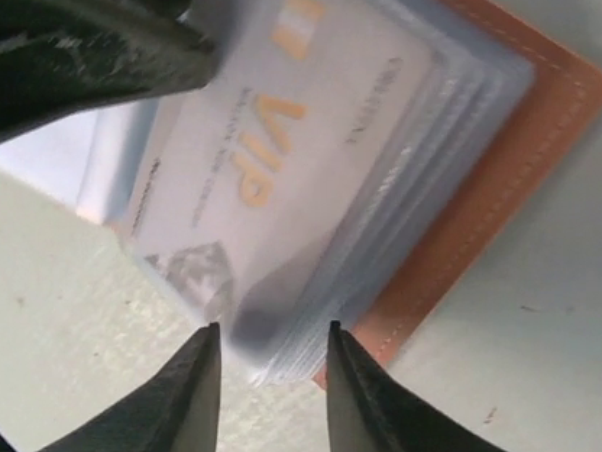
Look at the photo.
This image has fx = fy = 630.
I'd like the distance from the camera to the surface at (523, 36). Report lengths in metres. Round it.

0.12 m

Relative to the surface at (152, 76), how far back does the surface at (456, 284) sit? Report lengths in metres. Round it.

0.02 m

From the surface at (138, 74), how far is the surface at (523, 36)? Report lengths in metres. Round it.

0.07 m

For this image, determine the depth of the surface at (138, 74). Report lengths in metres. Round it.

0.12 m

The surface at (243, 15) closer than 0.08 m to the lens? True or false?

false

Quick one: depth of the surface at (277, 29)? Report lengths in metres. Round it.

0.12 m

